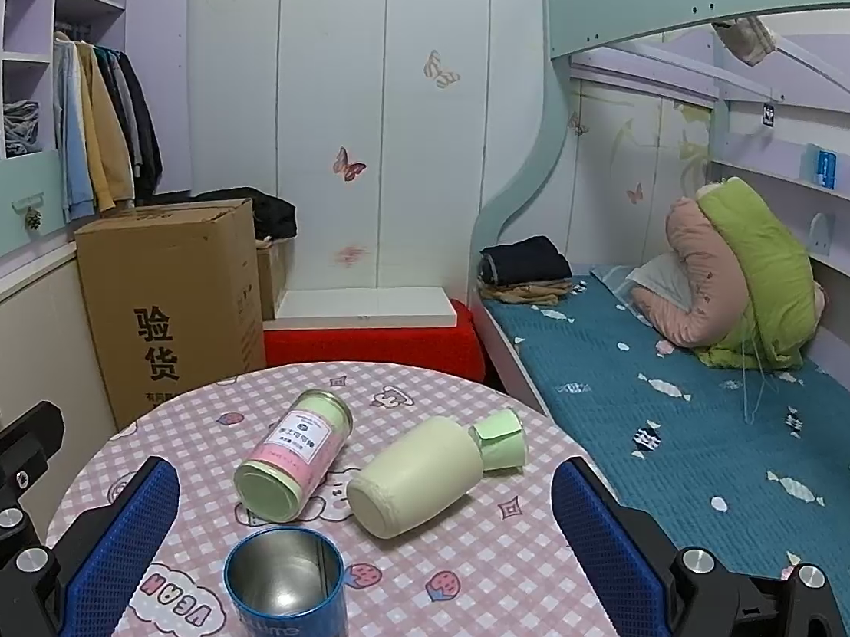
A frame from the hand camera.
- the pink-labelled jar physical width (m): 0.06
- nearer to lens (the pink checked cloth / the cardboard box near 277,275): pink checked cloth
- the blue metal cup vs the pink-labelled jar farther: pink-labelled jar
